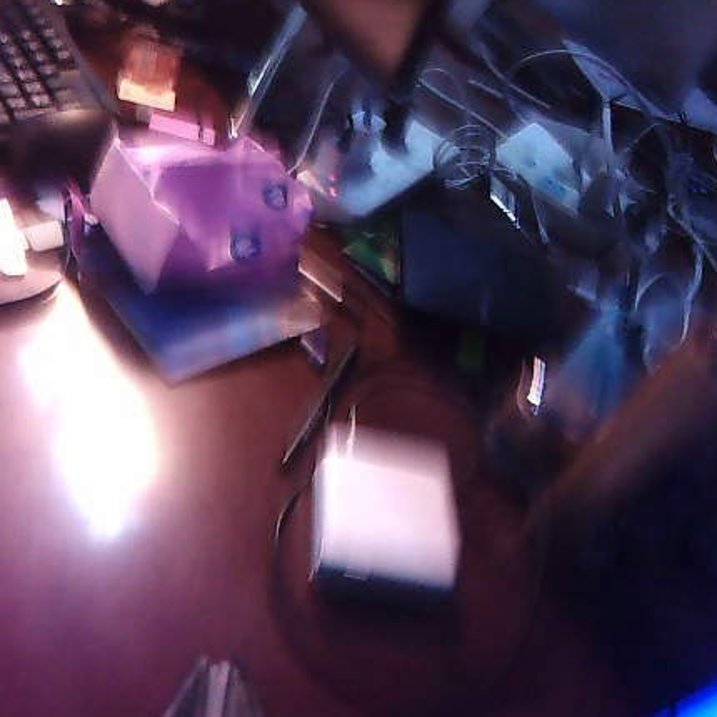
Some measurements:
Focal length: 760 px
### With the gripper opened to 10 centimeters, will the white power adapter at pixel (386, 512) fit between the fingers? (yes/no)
Yes.

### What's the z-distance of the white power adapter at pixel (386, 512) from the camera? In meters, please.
Approximately 0.435 meters.

